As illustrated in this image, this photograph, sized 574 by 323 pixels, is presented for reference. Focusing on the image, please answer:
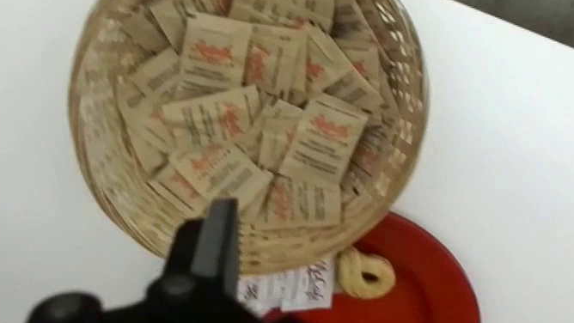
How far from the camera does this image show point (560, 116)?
1.515ft

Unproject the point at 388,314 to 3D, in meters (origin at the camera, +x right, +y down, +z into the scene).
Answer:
(0.085, 0.128, 0.526)

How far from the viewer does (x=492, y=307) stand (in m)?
0.52

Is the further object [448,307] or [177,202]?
[448,307]

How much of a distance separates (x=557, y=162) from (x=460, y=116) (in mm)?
84

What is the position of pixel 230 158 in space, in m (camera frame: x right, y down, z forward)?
(-0.039, -0.002, 0.441)

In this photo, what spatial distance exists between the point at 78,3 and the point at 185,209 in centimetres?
16.1

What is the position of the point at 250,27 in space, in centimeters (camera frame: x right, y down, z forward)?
(-2.4, -8.7, 41.1)

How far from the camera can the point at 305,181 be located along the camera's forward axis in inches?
17.39

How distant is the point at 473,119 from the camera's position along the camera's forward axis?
465 mm

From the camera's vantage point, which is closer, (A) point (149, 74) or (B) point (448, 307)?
(A) point (149, 74)

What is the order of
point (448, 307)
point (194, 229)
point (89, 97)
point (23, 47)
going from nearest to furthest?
point (194, 229), point (89, 97), point (23, 47), point (448, 307)

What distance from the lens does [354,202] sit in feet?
1.44

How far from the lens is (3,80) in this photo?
18.10 inches

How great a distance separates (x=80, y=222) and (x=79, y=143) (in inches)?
4.94

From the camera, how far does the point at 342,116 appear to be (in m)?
0.42

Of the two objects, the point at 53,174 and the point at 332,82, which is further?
the point at 53,174

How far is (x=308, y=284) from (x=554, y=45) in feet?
0.85

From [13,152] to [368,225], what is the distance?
272mm

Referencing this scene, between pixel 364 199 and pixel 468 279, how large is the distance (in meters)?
0.13

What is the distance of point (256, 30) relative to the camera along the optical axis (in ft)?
1.35

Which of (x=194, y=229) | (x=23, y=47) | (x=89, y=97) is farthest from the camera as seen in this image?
(x=23, y=47)

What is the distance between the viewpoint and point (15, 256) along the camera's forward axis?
1.676ft
